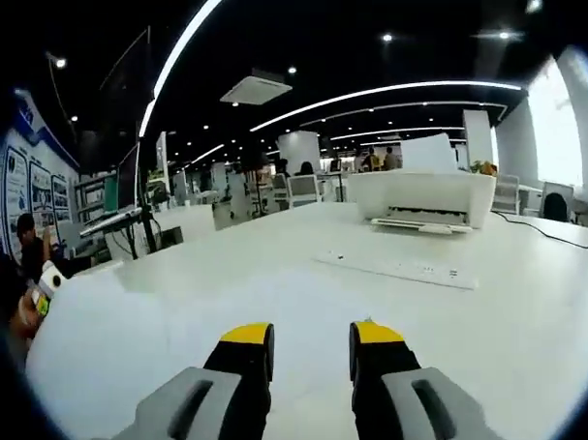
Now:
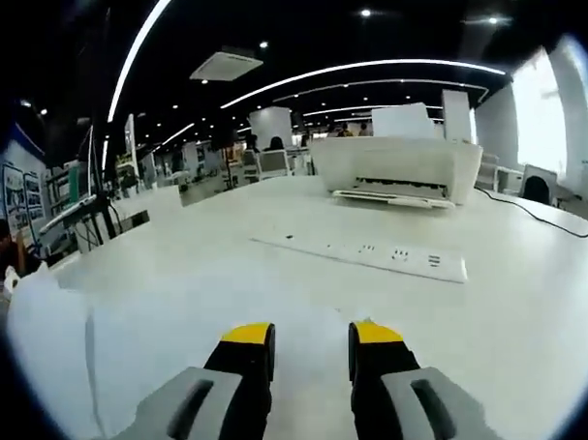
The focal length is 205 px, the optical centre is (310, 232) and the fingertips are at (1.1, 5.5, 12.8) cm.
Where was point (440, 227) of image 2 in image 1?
[460, 249]
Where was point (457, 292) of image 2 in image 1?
[470, 301]
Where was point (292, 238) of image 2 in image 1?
[342, 258]
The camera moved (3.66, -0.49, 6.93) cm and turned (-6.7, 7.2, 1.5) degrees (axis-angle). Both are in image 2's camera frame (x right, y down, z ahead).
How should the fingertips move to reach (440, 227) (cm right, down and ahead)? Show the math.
Match in image 1: (460, 249)
Lens distortion: too large to triangulate
Depth by eye: about 29.1 cm
Right of the camera: about 21.5 cm
Down from the camera: about -0.7 cm
Offset = (right, down, depth) - fingertips = (21.5, -0.7, 29.1) - (1.1, 5.5, 12.8) = (20.4, -6.2, 16.3) cm
Would closing now pinch that exact spot? no
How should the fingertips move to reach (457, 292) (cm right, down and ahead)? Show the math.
Match in image 1: (470, 301)
Lens distortion: too large to triangulate
Depth by eye: about 15.3 cm
Right of the camera: about 14.1 cm
Down from the camera: about 5.8 cm
Offset = (right, down, depth) - fingertips = (14.1, 5.8, 15.3) - (1.1, 5.5, 12.8) = (13.0, 0.3, 2.5) cm
Would closing now pinch that exact spot? no
